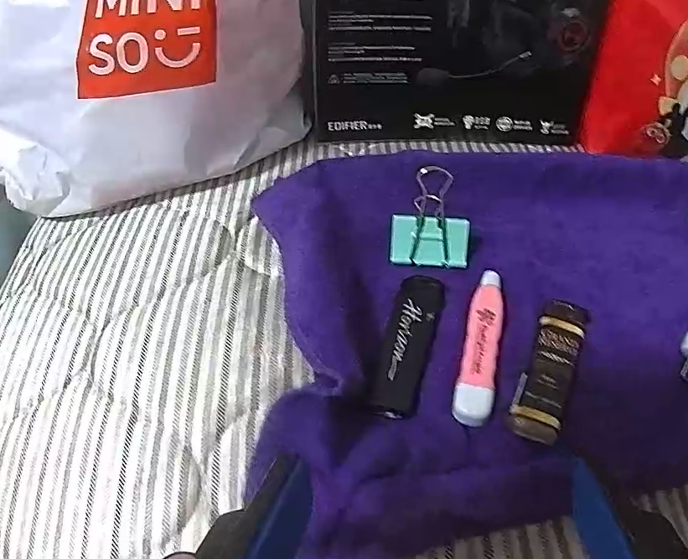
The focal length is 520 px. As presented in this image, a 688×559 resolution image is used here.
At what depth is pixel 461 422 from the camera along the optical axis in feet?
0.686

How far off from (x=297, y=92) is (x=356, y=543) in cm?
30.4

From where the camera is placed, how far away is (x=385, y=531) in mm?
166

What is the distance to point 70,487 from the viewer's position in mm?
205

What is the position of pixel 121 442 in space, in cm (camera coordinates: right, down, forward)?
(-10.9, 7.3, 22.1)

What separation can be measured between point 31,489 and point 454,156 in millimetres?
300

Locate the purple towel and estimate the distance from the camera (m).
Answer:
(618, 245), 0.290 m

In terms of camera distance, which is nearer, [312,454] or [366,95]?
[312,454]

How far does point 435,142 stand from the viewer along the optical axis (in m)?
0.389

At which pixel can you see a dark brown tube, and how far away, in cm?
[547,371], 21.7 cm

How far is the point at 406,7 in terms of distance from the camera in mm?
313

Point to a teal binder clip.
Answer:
(429, 237)

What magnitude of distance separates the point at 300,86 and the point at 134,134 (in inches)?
5.01

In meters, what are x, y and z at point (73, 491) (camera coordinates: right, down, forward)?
(-0.132, 0.093, 0.203)

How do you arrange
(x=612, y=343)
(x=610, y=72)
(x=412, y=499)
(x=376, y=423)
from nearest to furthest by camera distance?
(x=412, y=499) → (x=376, y=423) → (x=612, y=343) → (x=610, y=72)

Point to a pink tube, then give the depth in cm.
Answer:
(480, 350), 22.6 cm

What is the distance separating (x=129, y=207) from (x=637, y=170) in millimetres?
359

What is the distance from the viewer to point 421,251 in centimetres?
27.9

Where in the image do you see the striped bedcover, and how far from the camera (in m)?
[115,421], 0.230 m

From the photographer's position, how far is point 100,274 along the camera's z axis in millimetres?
304

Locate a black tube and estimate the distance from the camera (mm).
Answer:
[408,346], 231 mm

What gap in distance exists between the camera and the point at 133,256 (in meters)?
0.314

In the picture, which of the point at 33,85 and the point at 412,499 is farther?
the point at 33,85
